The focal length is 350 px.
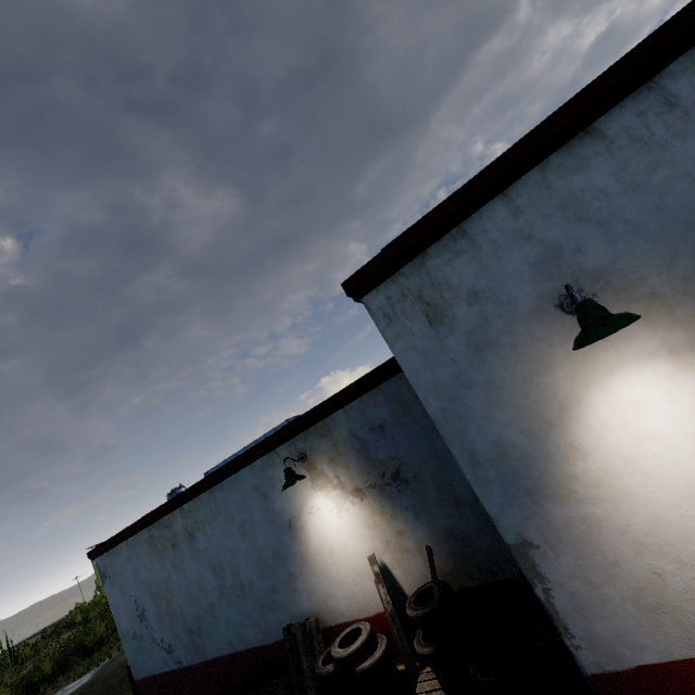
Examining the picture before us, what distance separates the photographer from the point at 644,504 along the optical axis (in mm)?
2828

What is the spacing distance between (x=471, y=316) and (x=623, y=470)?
1.78 meters

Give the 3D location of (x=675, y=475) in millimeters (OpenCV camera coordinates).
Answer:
(2583, 1003, 2732)

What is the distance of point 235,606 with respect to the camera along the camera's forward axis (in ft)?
23.6

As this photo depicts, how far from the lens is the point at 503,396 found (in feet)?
10.8

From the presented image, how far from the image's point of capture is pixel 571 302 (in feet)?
9.33

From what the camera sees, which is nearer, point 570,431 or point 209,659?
point 570,431

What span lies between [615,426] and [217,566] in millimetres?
7820

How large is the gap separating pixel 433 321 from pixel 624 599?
2.85m

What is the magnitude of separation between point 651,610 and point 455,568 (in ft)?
8.83

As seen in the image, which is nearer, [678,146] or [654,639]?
[678,146]

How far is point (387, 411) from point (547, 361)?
2.83 metres

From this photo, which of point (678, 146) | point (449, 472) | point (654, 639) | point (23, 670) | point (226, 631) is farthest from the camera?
point (23, 670)

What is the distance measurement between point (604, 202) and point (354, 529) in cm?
559

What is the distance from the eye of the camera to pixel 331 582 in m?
6.11

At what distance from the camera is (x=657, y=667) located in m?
2.83

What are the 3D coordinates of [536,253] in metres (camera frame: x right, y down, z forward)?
(1.70, -0.84, 3.11)

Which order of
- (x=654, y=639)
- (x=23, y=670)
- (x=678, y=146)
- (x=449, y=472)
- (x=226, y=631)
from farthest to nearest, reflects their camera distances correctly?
(x=23, y=670) > (x=226, y=631) > (x=449, y=472) > (x=654, y=639) > (x=678, y=146)

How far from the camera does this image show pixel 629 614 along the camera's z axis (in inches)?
114

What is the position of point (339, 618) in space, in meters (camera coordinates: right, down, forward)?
(-0.14, 4.73, 6.07)

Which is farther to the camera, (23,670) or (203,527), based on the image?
(23,670)

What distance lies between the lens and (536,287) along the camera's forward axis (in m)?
3.12

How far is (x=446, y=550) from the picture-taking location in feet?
17.0
